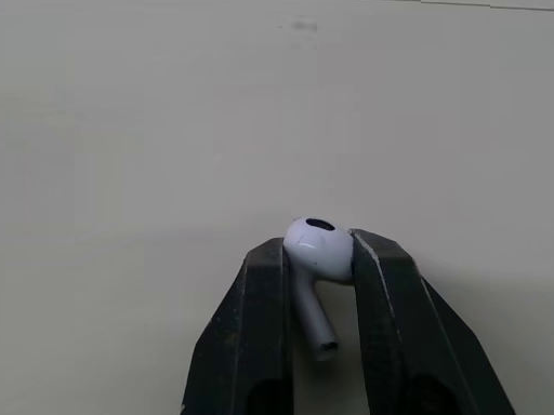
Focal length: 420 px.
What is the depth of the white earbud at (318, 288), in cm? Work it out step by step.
True size ≈ 3.0 cm
Edge pixels: (318, 219), (318, 360)
Size in pixels = 360 − 219 = 141 px
Depth = focal length × true size ÷ size in pixels = 420 × 3.0 ÷ 141 = 8.9 cm
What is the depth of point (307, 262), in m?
0.090
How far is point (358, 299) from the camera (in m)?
0.086
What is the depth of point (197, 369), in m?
0.063
